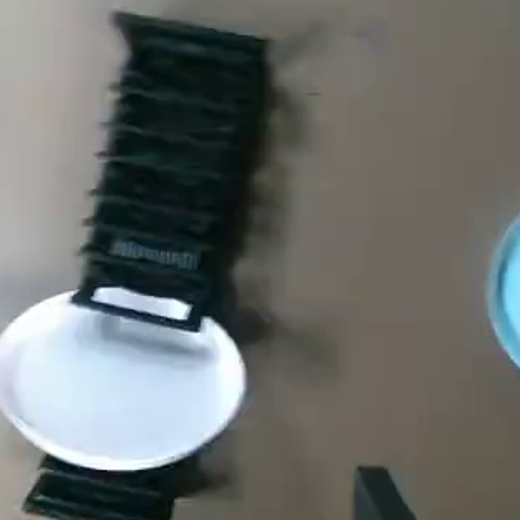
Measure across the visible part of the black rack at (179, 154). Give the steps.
Physical size: about 12.1 cm
Edge pixels: (105, 164), (247, 184)
Size in the image = sqrt((247 - 105)^2 + (184 - 164)^2) = 143 px
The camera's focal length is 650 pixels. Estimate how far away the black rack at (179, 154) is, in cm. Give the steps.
Depth = focal length * physical size / size in the image = 650 * 12.1 / 143 = 55.0 cm
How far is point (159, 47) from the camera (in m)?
0.52
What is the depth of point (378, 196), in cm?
55.0
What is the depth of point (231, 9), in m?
0.54
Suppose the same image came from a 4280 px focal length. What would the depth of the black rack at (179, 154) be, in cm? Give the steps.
Depth = focal length * physical size / size in the image = 4280 * 12.1 / 143 = 362.2 cm
